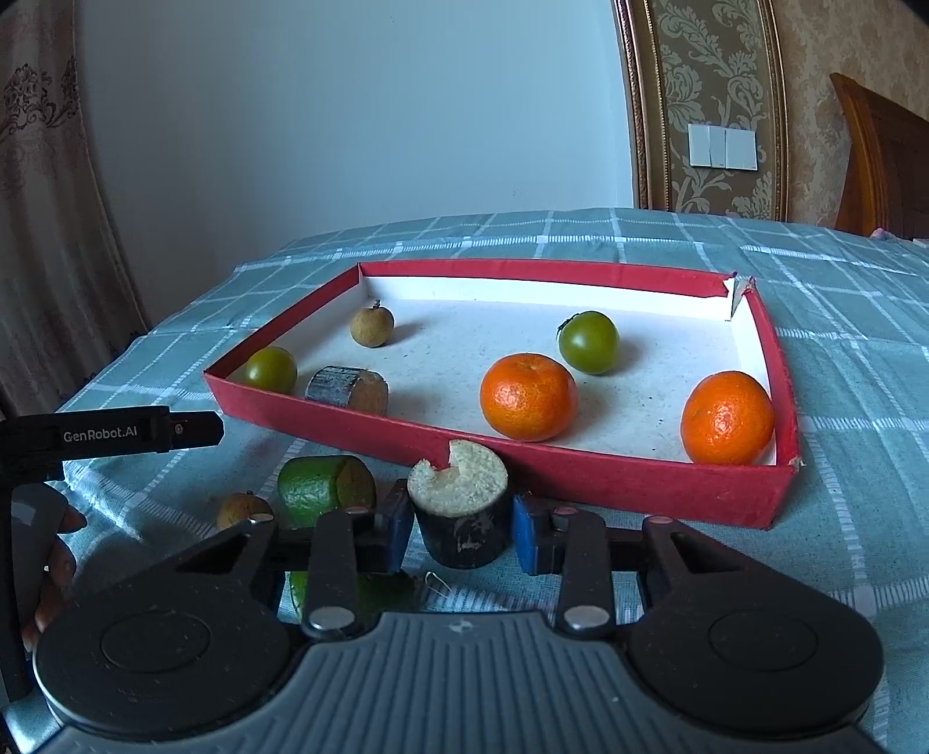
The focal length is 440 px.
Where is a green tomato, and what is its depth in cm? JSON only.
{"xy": [588, 339], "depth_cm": 22.6}
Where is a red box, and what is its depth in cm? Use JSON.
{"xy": [662, 304], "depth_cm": 28.2}
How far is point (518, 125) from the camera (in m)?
0.744
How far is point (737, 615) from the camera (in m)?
0.049
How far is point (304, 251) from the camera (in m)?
0.639
